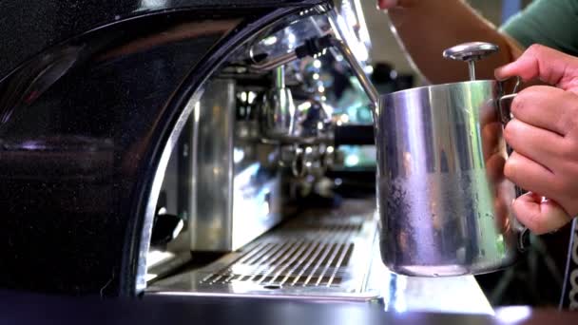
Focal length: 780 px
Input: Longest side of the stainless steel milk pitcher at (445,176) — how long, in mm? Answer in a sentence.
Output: The physical length of the stainless steel milk pitcher at (445,176) comes to roughly 160mm.
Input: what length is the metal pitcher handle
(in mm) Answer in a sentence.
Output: The longest measurement of the metal pitcher handle is around 122mm.
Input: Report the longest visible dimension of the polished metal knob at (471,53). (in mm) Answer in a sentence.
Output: The true length of the polished metal knob at (471,53), not its pixel size, is 39mm.
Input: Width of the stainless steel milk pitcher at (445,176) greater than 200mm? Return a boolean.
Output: false
